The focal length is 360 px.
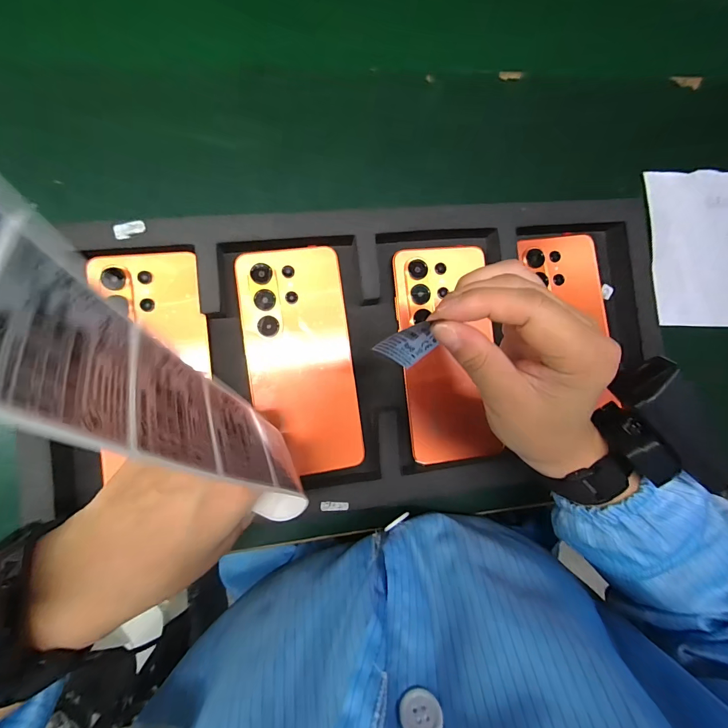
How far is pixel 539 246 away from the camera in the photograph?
0.30m

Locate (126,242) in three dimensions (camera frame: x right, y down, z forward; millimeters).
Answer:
(-164, -84, 245)

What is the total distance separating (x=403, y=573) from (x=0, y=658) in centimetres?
17.5

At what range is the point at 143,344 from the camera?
0.10 m

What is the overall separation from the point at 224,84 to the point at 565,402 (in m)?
0.35

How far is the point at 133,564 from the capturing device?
159 millimetres

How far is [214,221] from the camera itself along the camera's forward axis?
253mm

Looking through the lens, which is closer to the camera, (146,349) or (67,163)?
(146,349)

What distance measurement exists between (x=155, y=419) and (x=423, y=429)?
21.6 cm

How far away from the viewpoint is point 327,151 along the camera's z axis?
304 millimetres

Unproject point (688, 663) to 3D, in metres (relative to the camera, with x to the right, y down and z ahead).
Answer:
(0.184, 0.169, 0.209)

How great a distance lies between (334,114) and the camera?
1.001 feet

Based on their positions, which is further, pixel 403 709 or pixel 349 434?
pixel 349 434

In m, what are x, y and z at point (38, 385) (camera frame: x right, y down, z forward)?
(-0.060, 0.004, 0.066)

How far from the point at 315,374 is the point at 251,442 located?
0.13 metres

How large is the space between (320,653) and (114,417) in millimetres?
187

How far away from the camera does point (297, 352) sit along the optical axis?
0.27m

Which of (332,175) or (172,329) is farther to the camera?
(332,175)

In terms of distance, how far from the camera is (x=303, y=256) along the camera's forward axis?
274 mm

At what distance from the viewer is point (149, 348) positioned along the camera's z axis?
106mm

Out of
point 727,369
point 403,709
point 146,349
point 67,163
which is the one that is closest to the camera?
point 146,349

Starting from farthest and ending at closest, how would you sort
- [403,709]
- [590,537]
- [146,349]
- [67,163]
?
1. [67,163]
2. [590,537]
3. [403,709]
4. [146,349]

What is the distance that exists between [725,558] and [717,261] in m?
0.29
